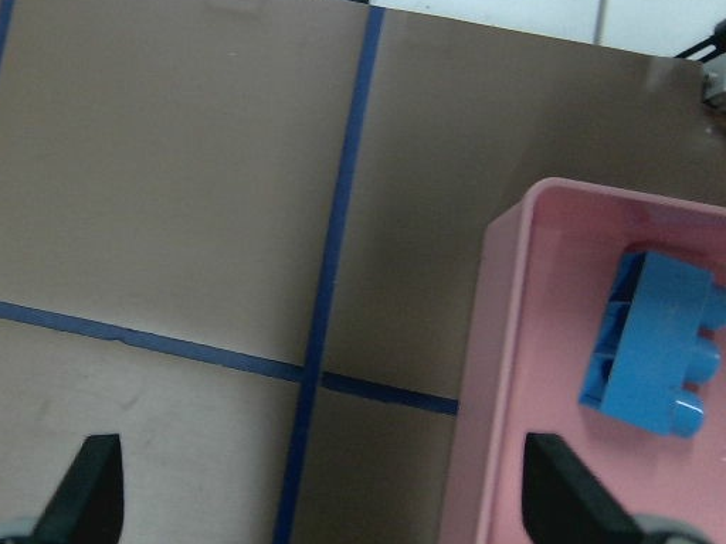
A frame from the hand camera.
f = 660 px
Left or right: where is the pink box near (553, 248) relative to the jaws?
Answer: right
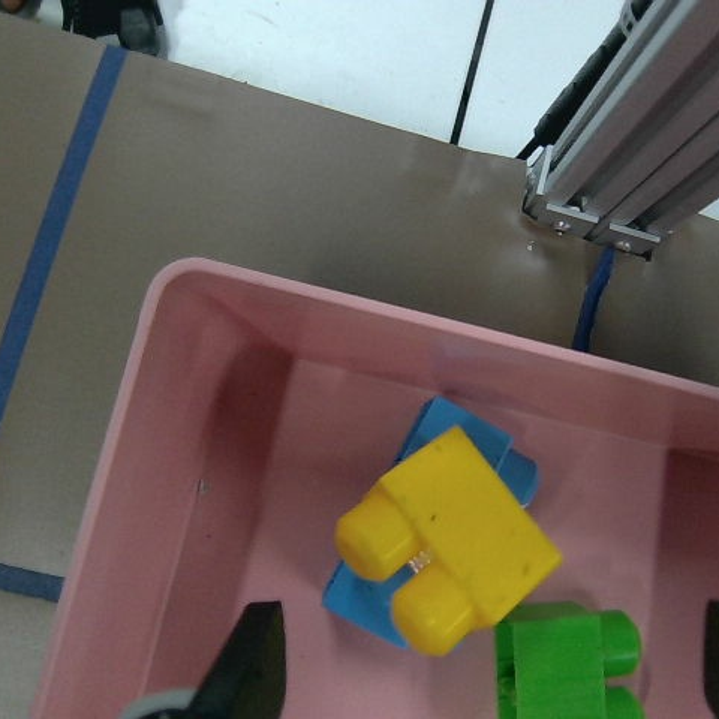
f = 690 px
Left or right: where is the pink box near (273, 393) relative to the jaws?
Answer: left
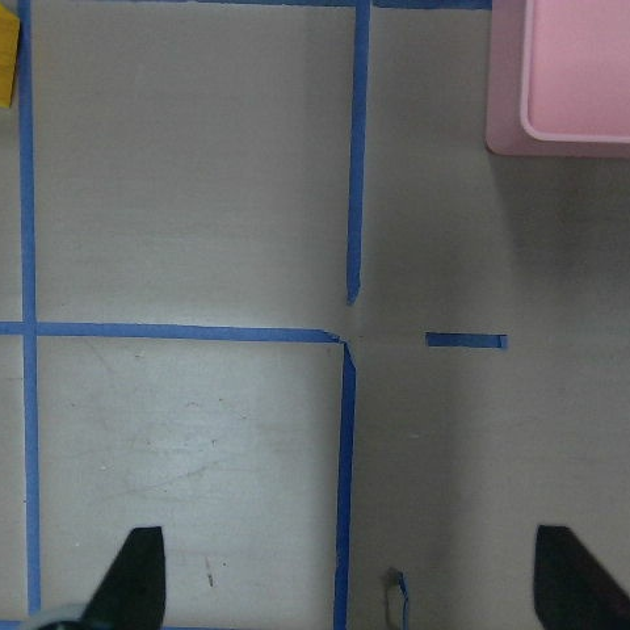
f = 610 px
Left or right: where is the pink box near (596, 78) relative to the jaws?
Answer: right
